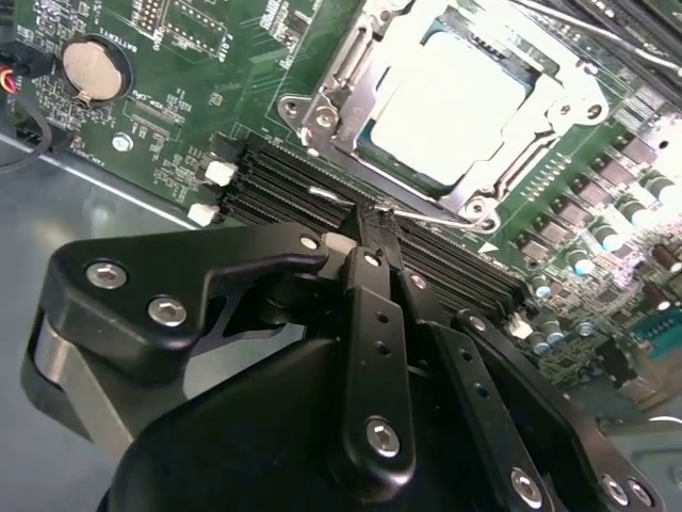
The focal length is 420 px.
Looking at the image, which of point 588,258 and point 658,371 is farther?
point 658,371

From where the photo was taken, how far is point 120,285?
7.0cm

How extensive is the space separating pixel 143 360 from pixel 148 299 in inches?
0.40

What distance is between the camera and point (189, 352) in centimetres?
6.9

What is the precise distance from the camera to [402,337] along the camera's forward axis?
90mm

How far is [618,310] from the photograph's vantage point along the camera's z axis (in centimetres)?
20.3

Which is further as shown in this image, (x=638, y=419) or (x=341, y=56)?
(x=638, y=419)

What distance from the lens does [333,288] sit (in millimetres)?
112

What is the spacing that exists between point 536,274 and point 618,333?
0.204 ft

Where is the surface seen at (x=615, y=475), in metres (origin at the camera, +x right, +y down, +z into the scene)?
(0.053, 0.043, 0.081)

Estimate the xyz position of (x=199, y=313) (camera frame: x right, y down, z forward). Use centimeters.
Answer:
(-2.4, 1.0, 7.3)

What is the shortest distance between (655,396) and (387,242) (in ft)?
0.534

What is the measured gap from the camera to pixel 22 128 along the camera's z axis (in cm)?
15.6

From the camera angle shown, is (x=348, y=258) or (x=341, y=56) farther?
(x=341, y=56)

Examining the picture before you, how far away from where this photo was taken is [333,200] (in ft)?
0.570

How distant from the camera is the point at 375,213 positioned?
15.0 cm

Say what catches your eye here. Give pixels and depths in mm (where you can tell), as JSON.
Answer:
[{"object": "thin wire locking lever", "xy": [425, 217]}, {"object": "cpu", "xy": [443, 108], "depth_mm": 145}]
